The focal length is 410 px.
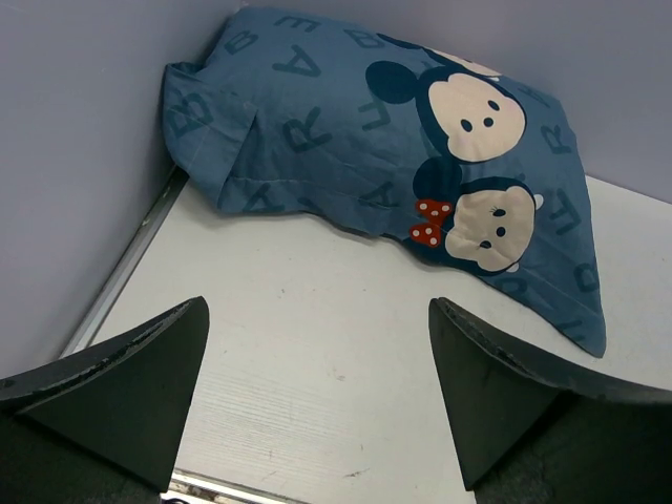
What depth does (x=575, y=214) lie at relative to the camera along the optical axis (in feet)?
1.85

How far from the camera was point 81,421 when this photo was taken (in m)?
0.07

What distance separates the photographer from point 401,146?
0.53m

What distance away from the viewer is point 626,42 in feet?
2.08

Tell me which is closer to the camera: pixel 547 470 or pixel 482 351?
pixel 547 470

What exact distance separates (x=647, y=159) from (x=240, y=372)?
84.0 centimetres

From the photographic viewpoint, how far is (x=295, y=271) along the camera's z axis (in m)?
0.57

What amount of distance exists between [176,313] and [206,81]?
0.49m

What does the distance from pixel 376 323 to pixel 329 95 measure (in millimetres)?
301

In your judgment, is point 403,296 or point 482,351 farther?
point 403,296

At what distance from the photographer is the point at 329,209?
23.49 inches

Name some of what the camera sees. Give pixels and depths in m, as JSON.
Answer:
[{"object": "pillowcase", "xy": [316, 138], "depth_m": 0.530}]

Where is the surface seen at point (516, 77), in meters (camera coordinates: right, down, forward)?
(0.319, -0.314, 0.716)

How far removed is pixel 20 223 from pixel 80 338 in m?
0.18

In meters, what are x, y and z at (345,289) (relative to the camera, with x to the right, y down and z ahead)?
(0.017, 0.045, 0.569)

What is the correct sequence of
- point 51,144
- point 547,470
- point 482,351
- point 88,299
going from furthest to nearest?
point 88,299 → point 51,144 → point 482,351 → point 547,470

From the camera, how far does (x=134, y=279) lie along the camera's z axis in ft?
1.67

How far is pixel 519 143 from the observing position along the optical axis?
1.812 ft
